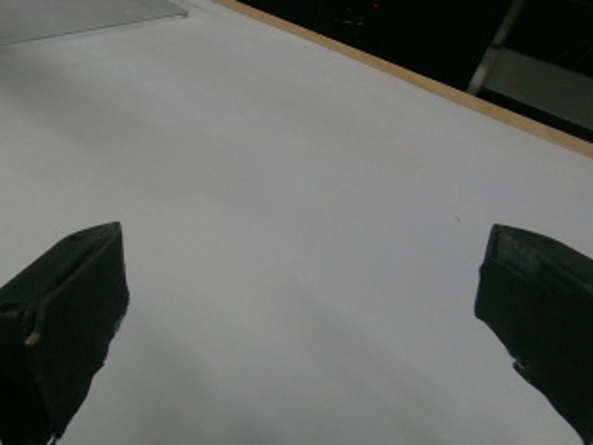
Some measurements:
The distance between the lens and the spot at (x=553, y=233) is 0.287 m.
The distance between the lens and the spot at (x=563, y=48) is 1.292 m.
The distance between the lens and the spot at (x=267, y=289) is 0.199 m.
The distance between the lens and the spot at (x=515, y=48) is 1.363 m.
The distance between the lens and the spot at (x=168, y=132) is 0.279 m.
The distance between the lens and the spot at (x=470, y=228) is 0.271 m.
